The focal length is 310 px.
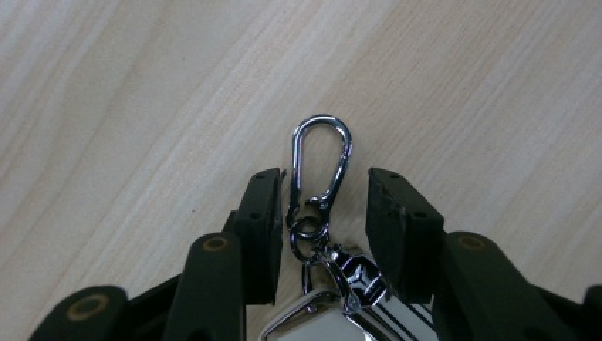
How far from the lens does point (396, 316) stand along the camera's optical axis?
0.104 m

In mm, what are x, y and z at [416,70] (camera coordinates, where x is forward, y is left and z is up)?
(111, -42, 36)

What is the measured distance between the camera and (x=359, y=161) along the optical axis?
11.3 centimetres

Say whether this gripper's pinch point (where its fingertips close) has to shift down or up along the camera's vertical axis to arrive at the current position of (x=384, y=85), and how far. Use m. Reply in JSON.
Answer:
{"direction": "up", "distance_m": 0.038}

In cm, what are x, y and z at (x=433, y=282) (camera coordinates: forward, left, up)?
(7.0, -3.0, -2.5)

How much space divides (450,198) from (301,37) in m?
0.080

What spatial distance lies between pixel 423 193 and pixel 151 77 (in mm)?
108

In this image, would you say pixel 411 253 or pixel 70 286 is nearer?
pixel 411 253

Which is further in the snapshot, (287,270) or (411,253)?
(287,270)

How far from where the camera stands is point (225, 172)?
0.113 m

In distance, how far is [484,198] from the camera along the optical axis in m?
0.114

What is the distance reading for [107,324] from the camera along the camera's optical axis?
49mm

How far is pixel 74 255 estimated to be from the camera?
114 millimetres

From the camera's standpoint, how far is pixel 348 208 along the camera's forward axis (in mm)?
114

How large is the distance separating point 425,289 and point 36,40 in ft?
0.488

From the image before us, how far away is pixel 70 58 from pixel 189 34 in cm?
4.4

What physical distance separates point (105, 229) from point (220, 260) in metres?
0.078

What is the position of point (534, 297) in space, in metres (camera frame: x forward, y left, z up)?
(0.051, -0.039, -0.021)

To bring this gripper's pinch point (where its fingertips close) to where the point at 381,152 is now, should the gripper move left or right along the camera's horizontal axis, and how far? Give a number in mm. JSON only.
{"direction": "right", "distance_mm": 20}

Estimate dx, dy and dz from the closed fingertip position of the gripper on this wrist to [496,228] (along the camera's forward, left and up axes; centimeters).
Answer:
(0.1, -6.4, -1.4)

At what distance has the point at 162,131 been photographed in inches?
4.40

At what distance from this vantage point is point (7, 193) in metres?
0.113

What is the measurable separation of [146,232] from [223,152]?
0.041 m

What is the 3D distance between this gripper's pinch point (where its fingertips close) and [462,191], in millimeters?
50
